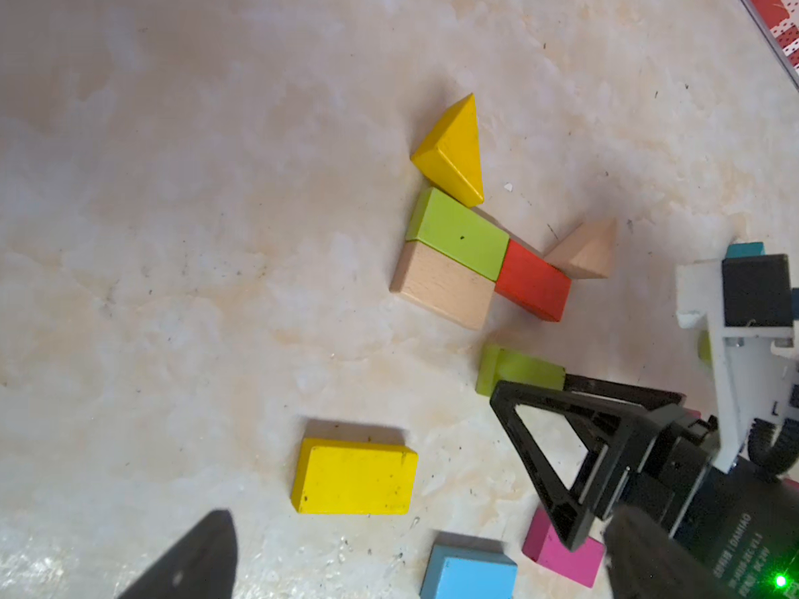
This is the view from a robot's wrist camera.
> Figure out the distance from the fingertips to the blue brick near (x=470, y=579). I need it in cm. Answer in a sentence.
The gap between the jaw tips and the blue brick near (x=470, y=579) is about 20.2 centimeters.
> Would the yellow brick near (x=354, y=478) remain out ahead of the end effector after it moves 8 centimeters forward?
yep
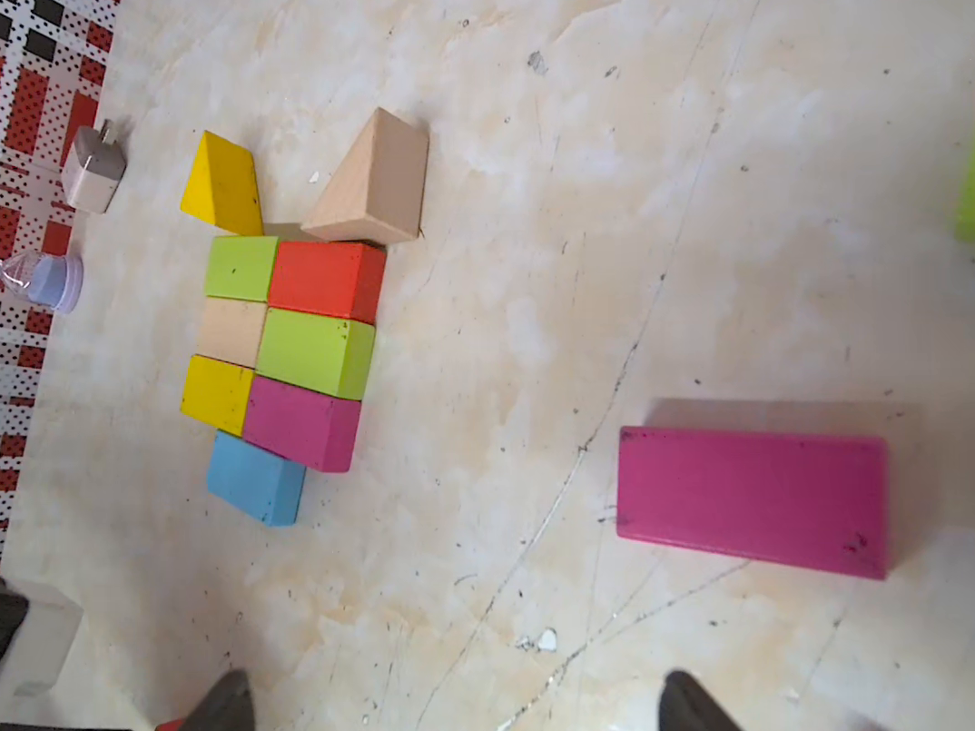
> Figure out the distance from the fingertips to the magenta block near (x=776, y=498). I need it in cm. Answer in a sentence.
The gap between the jaw tips and the magenta block near (x=776, y=498) is about 9.2 centimeters.
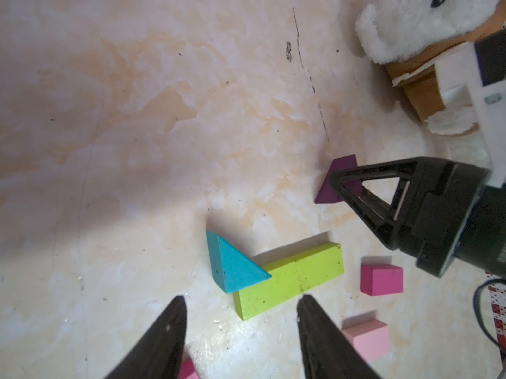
> Figure out the distance from the fingertips to the magenta brick near (x=380, y=277). I need it in cm. Answer in a sentence.
The gap between the jaw tips and the magenta brick near (x=380, y=277) is about 22.7 centimeters.
